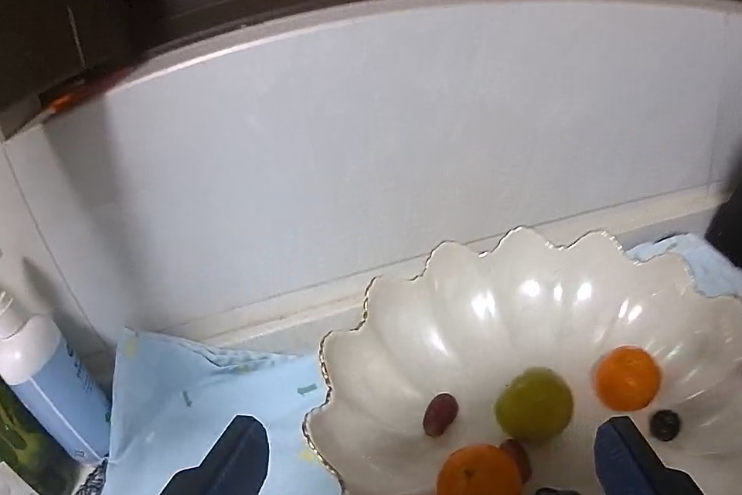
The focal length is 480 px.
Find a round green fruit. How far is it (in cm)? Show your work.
Pixel: (532, 405)
Opposite edges: (507, 436), (563, 380)
Span in pixels = √((563 - 507)² + (436 - 380)²) = 79 px
Actual span ≈ 4.6 cm
Depth = focal length × actual span / span in pixels = 480 × 4.6 / 79 = 27.9 cm
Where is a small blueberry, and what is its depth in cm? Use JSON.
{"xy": [666, 426], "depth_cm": 26.2}
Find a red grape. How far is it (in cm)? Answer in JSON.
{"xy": [440, 414], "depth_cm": 29.1}
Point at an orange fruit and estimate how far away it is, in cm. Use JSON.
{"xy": [480, 485], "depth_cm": 22.8}
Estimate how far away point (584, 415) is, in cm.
29.1
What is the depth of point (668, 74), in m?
0.34
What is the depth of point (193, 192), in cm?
27.9
